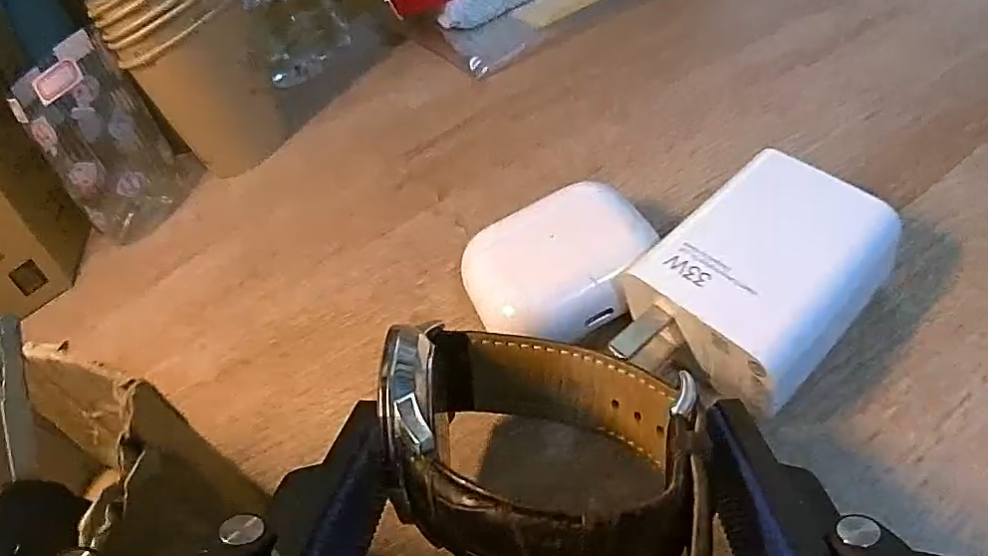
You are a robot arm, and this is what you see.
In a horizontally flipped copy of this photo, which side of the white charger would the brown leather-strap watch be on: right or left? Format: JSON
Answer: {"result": "right"}
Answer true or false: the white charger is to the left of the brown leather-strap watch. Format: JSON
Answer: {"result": "false"}
